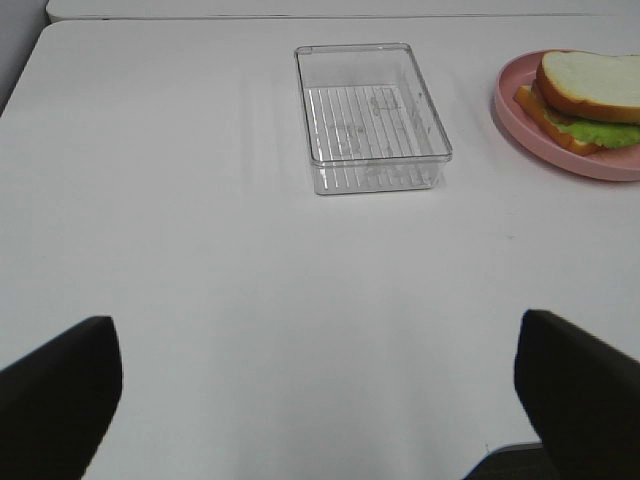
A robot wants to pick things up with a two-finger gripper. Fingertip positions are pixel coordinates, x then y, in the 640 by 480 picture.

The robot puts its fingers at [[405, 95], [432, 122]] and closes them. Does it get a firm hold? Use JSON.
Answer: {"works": false, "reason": "finger_hits_object"}

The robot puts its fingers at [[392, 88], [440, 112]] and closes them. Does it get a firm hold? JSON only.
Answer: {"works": false, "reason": "off_balance"}

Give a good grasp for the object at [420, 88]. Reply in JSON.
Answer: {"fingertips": [[396, 111], [440, 106]]}

